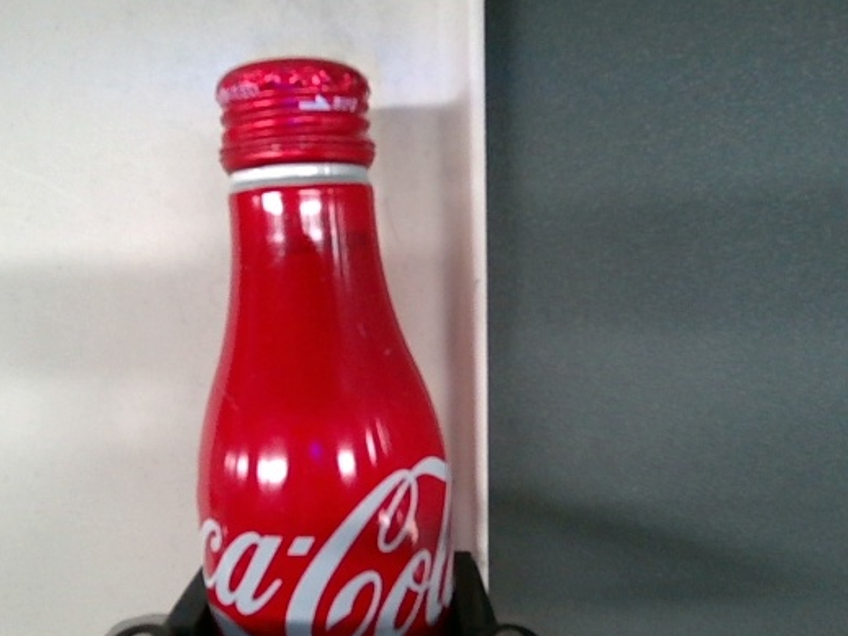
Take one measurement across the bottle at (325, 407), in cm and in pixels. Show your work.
Real size ≈ 4.3 cm
Edges: (208, 412), (431, 404)
Apparent size = √((431 − 208)² + (412 − 404)²) = 223 px
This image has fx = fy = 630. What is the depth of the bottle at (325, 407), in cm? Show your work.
Depth = focal length × real size / apparent size = 630 × 4.3 / 223 = 12.1 cm
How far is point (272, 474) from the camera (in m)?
0.11
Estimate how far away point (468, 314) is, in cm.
16.7
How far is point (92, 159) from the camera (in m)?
0.17
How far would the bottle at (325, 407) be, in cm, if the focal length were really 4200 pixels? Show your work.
Depth = focal length × real size / apparent size = 4200 × 4.3 / 223 = 81.0 cm
